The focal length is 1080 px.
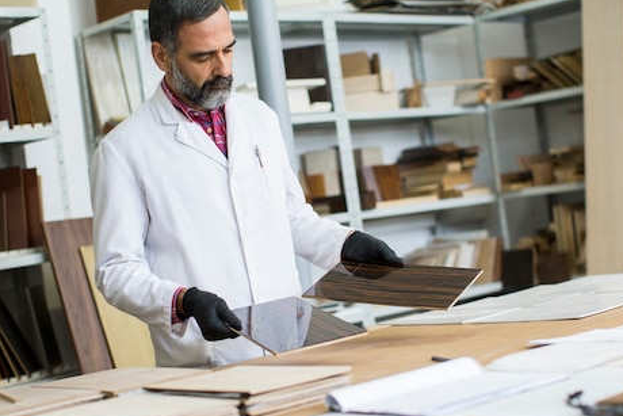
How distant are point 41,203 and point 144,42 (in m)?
0.82

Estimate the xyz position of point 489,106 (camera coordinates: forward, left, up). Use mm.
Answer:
(5552, -913, 521)

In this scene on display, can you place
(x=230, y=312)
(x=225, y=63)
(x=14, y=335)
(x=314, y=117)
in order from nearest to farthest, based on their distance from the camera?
1. (x=230, y=312)
2. (x=225, y=63)
3. (x=14, y=335)
4. (x=314, y=117)

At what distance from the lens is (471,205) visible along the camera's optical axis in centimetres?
585

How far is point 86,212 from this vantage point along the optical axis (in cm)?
449

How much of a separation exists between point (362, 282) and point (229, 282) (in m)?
0.38

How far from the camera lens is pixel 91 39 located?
181 inches

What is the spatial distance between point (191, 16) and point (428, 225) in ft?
11.3

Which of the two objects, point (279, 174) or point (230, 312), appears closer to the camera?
point (230, 312)

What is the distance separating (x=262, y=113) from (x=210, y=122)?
0.16 metres

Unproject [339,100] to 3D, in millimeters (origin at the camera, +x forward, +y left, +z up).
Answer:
(4956, -127, 489)

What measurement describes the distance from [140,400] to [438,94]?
399cm

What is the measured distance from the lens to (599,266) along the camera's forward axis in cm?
471

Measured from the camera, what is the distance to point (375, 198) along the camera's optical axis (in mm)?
5102

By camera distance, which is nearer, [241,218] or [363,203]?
[241,218]

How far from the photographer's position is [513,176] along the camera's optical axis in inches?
217

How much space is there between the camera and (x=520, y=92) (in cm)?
541

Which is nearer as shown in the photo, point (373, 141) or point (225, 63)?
point (225, 63)

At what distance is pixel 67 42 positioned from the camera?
4588mm

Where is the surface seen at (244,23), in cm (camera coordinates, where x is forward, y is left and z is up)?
(471, 29, 80)

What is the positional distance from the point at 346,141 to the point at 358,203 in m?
0.29

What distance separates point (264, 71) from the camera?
11.2ft

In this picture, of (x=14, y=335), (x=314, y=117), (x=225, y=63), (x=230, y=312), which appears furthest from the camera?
(x=314, y=117)
